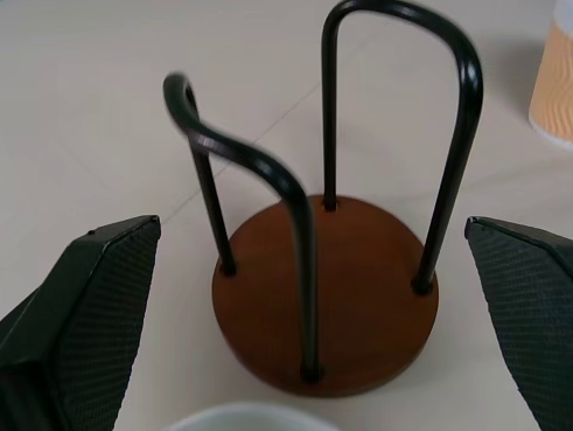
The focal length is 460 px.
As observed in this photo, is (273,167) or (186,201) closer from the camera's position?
(273,167)

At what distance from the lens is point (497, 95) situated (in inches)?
12.11

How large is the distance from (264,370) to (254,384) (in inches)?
0.52

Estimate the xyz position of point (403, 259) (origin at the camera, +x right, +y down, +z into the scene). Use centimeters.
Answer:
(5.5, 2.1, 22.3)

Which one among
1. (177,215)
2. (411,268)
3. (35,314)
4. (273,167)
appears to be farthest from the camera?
(177,215)

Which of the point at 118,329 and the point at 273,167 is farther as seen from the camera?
the point at 273,167

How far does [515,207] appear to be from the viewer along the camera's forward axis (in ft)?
0.822

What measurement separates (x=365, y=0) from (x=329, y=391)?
0.151 meters

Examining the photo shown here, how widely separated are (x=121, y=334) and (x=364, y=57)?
12.43 inches

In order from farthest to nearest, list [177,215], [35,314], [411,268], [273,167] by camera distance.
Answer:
[177,215] → [411,268] → [273,167] → [35,314]

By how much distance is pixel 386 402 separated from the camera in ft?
0.650

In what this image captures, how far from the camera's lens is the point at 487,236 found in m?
0.097

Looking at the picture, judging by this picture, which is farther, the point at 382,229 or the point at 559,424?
the point at 382,229

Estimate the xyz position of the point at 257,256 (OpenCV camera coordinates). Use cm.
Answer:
(-1.5, 2.0, 23.2)

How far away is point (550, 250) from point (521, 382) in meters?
0.026

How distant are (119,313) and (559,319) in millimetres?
72

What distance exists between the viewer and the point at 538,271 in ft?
0.260

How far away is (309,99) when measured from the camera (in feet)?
1.060

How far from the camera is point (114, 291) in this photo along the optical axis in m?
0.077

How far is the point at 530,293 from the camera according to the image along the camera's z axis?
8.2 centimetres

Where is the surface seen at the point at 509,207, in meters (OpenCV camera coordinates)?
(0.119, -0.005, 0.251)

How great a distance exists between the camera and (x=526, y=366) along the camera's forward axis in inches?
3.33

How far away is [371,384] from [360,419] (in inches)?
0.65
